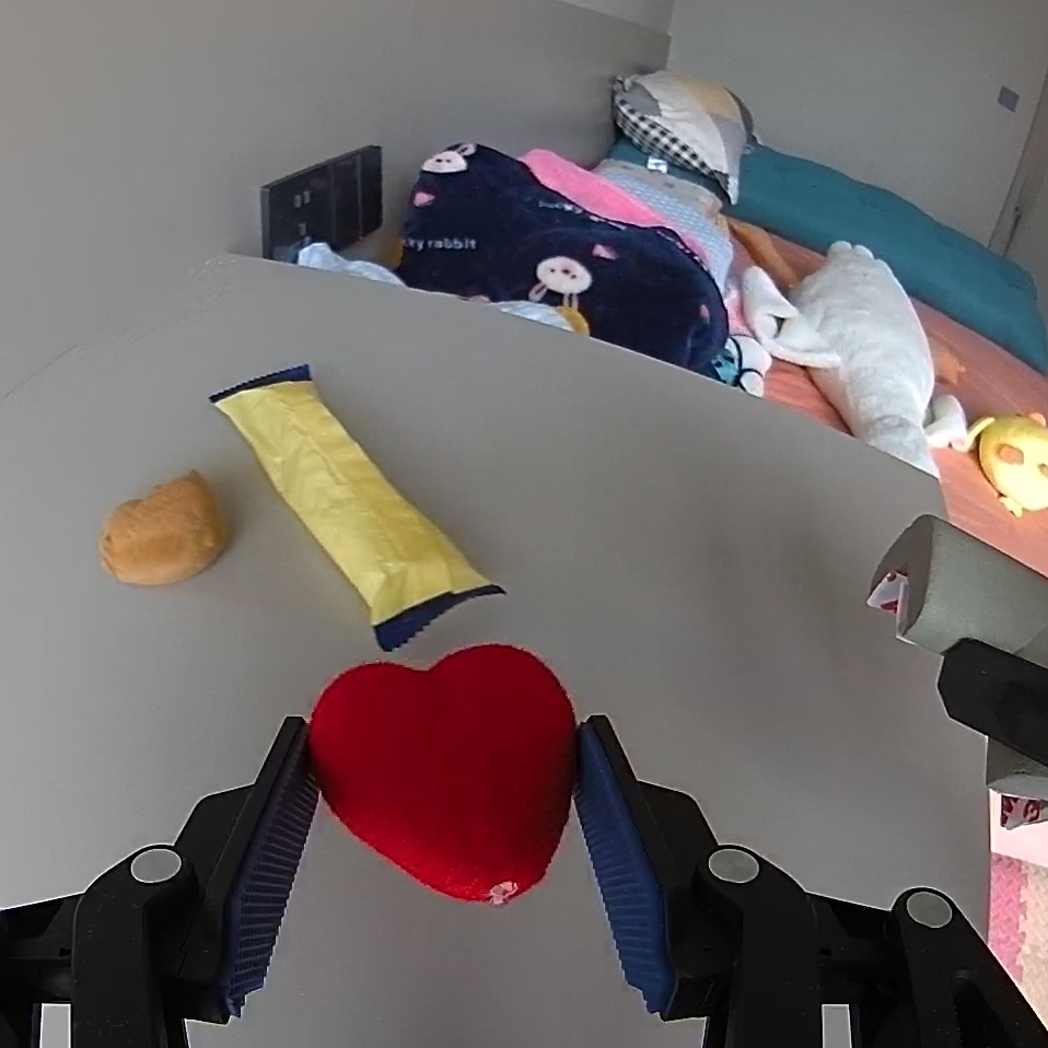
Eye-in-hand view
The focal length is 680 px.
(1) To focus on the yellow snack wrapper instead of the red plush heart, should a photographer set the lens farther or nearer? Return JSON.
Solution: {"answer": "farther"}
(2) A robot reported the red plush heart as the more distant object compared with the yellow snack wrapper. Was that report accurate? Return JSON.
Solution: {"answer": "no"}
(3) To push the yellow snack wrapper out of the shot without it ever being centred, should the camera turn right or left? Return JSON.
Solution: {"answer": "right"}
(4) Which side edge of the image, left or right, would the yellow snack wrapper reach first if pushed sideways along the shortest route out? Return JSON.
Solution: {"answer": "left"}
